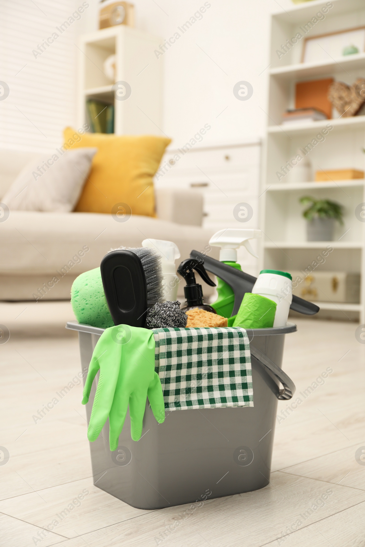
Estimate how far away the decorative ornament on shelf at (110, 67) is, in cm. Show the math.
Opposite edges: (113, 54), (112, 81)
True span ≈ 17.8 cm
Span in the image = √((113 − 112)² + (81 − 54)²) = 27 px
Focal length ≈ 540 px
Depth = focal length × true span / span in the image = 540 × 17.8 / 27 = 356.0 cm
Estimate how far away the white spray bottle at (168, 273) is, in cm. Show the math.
Opposite edges: (151, 239), (176, 300)
True span ≈ 8.3 cm
Span in the image = √((176 − 151)² + (300 − 239)²) = 66 px
Depth = focal length × true span / span in the image = 540 × 8.3 / 66 = 67.9 cm
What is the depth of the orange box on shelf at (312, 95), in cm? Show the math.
Opposite edges: (328, 78), (328, 119)
True span ≈ 22.3 cm
Span in the image = 119 − 78 = 41 px
Depth = focal length × true span / span in the image = 540 × 22.3 / 41 = 293.7 cm
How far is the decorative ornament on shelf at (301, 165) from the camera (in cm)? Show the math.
Opposite edges: (300, 148), (300, 182)
True span ≈ 17.9 cm
Span in the image = 182 − 148 = 34 px
Depth = focal length × true span / span in the image = 540 × 17.9 / 34 = 284.3 cm
